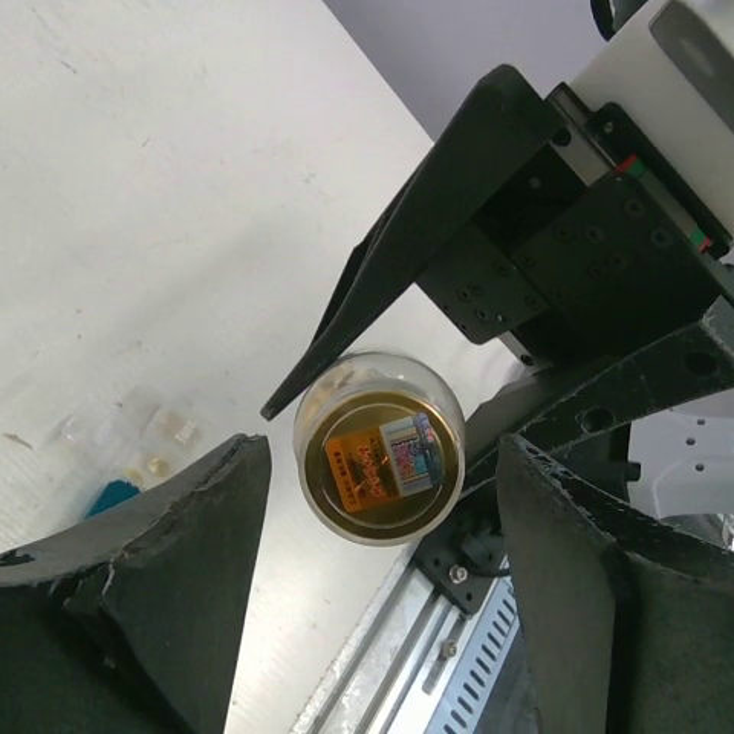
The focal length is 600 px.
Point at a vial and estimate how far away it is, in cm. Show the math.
Pixel: (376, 421)
Endpoints: (296, 451), (462, 446)
Size in pixels = √((462 − 296)² + (451 − 446)²) = 166 px
Physical size ≈ 4.0 cm
Depth = focal length × physical size / size in pixels = 600 × 4.0 / 166 = 14.5 cm
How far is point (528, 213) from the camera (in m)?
0.185
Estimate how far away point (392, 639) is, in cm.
42.3
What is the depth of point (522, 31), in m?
0.570
